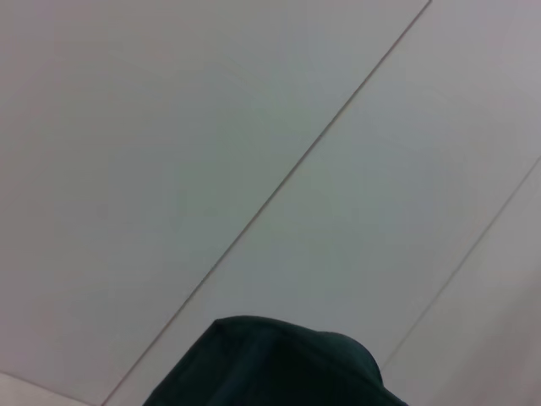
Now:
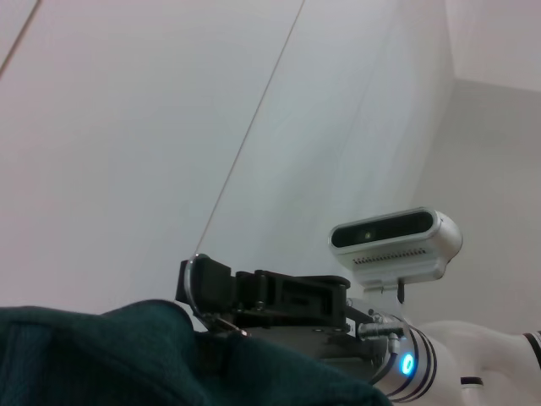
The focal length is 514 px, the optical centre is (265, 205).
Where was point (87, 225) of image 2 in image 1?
[319, 296]
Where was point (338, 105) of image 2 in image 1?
out of view
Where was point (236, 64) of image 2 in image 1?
[483, 174]
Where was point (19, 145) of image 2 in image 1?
[292, 221]
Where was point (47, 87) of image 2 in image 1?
[324, 178]
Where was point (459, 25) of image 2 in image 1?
out of view
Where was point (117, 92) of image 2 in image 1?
[375, 188]
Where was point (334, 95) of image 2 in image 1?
out of view
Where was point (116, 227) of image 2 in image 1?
[340, 304]
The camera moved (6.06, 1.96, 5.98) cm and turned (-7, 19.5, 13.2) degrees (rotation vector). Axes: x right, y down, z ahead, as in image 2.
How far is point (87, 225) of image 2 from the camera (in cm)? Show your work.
In image 1: (319, 296)
Lens distortion: small
With the camera's turn undone = (319, 296) rotated by (7, -19.5, -13.2) degrees = (156, 239)
Disparity in x = 156 - 87 = 69 px
Pixels from centre = 156 - 265 = -109 px
Depth = (focal length · move right - pixels from centre · move ahead) / disparity = (514 · 6.06 - (-109) · 5.98) / 69 = (3114.84 - (-651.82)) / 69 = 3766.66 / 69 = 54.6 cm
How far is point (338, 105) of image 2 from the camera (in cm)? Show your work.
In image 1: out of view, so can't triangulate
Estimated depth ≈ 104.4 cm
